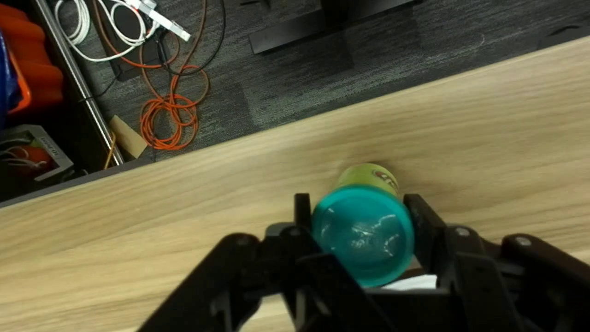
Depth reading at the surface at [10, 164] in metres? Digits only.
=> 1.172
In this picture, how far from the camera is the surface at [123, 267] in metres? Digits only.
=> 0.255
In this photo, does the surface at [33, 253] lie less than 0.2 m from the point the shot was taken from? Answer yes or no.
=> no
Depth estimate for the surface at [75, 268], please. Report lengths in metres. Digits only.
=> 0.261
